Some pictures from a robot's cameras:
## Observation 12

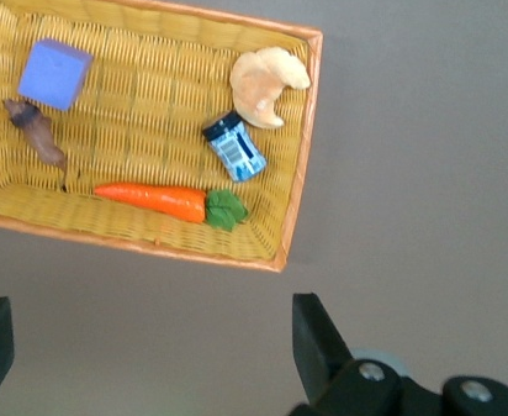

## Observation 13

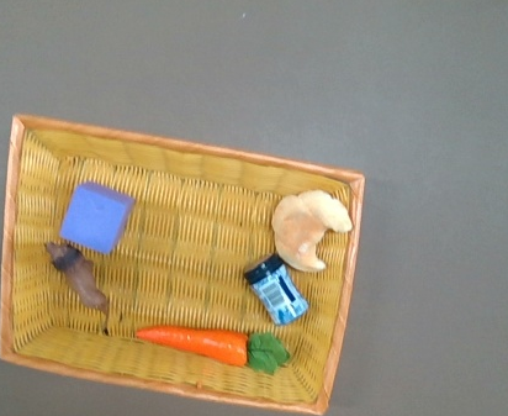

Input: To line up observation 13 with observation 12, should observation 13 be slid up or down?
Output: up
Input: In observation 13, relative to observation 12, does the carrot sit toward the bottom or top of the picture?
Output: bottom
